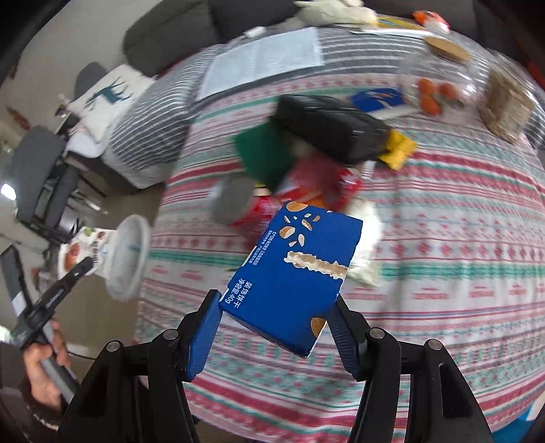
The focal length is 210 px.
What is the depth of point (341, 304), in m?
0.098
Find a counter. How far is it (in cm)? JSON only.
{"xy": [442, 238], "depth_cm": 17.2}
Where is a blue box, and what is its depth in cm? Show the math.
Location: (292, 272)
Opposite edges: (252, 249), (339, 293)
Span in the image = √((339 − 252)² + (293 − 249)²) = 97 px
Actual span ≈ 5.5 cm
Distance = focal length × actual span ÷ span in the image = 210 × 5.5 ÷ 97 = 11.9 cm
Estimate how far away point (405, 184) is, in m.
0.206
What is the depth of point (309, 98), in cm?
18.7
